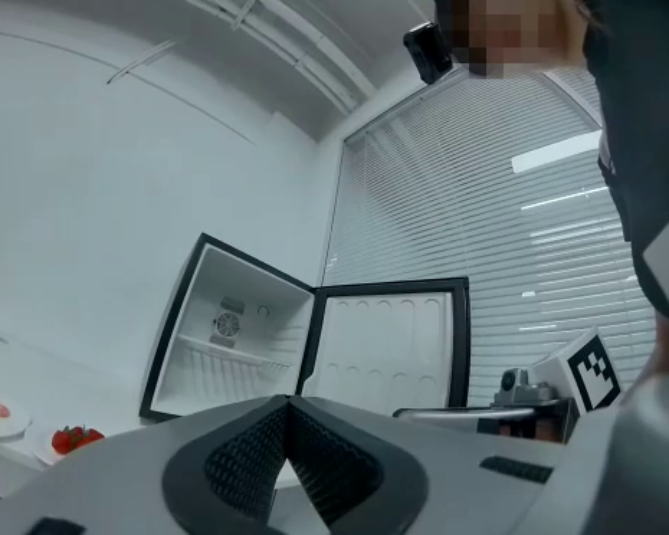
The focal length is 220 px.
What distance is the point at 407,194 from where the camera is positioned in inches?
33.25

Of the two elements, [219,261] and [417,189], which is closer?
[219,261]

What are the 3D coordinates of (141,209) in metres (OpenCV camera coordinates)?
(-0.756, -0.261, 0.652)

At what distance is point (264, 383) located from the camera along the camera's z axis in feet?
2.160

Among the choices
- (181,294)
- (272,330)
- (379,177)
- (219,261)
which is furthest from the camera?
(379,177)

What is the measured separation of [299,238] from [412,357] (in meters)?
0.881

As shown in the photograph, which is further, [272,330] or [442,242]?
[272,330]

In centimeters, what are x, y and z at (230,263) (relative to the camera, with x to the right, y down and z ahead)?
(-28.0, -1.4, 54.6)

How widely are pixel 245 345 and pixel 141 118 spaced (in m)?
1.205

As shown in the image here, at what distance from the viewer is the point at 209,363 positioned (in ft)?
1.896

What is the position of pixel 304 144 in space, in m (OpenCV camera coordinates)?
(-0.193, -0.927, 1.527)

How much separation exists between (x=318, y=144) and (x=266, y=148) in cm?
51.9

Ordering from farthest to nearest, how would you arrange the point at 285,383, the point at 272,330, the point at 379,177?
the point at 379,177 → the point at 272,330 → the point at 285,383

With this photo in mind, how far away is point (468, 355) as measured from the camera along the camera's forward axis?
0.419m

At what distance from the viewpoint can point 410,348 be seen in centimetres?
48.9

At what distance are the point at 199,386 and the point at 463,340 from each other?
0.736m

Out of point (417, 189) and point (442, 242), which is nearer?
point (442, 242)

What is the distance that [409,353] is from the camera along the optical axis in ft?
1.591

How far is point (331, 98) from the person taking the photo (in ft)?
4.597

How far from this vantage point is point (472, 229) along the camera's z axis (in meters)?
0.623

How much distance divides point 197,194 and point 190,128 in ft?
1.402

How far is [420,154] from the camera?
2.932 ft

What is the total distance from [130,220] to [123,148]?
376mm
